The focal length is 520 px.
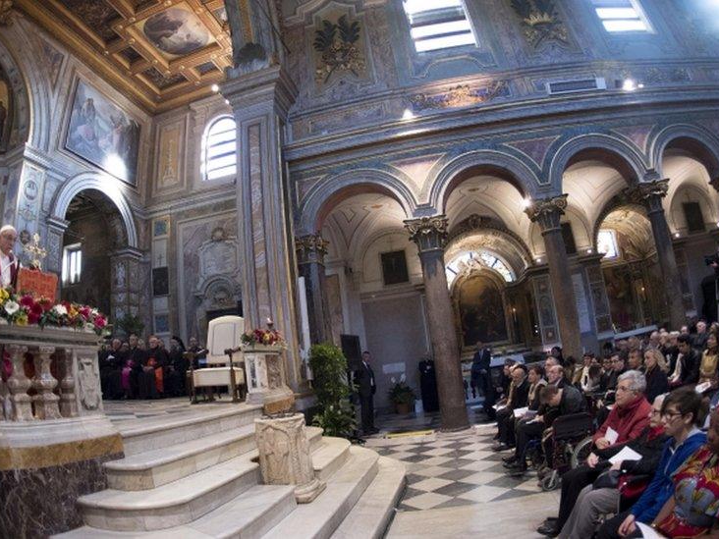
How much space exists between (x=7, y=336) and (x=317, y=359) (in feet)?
20.9

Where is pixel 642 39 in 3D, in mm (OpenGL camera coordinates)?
(6630, 5375, -11884)

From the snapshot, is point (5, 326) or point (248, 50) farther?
point (248, 50)

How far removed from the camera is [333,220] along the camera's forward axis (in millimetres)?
14657

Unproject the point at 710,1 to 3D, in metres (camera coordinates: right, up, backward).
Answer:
(9.05, 6.91, -13.04)

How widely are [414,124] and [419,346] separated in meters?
7.23

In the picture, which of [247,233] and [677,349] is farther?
[247,233]

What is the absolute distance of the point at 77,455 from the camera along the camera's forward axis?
11.5 ft

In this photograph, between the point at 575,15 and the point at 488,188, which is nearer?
the point at 575,15

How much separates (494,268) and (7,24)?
50.1 ft

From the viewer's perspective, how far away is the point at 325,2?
40.9 feet

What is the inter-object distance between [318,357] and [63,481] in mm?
6253

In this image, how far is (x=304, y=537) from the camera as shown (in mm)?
3388

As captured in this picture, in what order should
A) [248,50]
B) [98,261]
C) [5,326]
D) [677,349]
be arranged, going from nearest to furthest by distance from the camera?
1. [5,326]
2. [677,349]
3. [248,50]
4. [98,261]

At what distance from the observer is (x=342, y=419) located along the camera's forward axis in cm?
866

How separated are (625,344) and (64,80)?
13.9 meters

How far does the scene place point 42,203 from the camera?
11.7 m

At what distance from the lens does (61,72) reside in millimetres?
12472

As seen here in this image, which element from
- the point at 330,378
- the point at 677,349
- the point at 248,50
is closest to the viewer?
the point at 677,349

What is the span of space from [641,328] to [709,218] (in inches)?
162

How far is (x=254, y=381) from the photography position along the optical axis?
23.5 ft

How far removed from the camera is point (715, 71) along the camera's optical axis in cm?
1174

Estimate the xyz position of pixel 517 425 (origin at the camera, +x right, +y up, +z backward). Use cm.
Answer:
(190, -188, -617)
